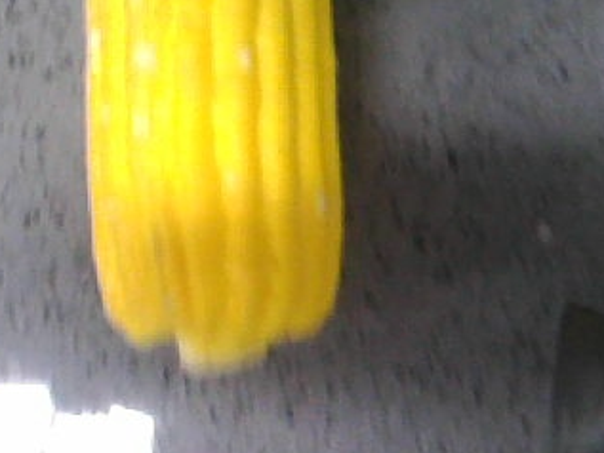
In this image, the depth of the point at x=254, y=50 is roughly 17.2 centimeters.
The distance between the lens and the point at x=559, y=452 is 12.4 centimeters.
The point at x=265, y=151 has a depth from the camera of 17.3 centimeters.
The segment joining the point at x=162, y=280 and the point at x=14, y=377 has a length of 5.9 centimeters.
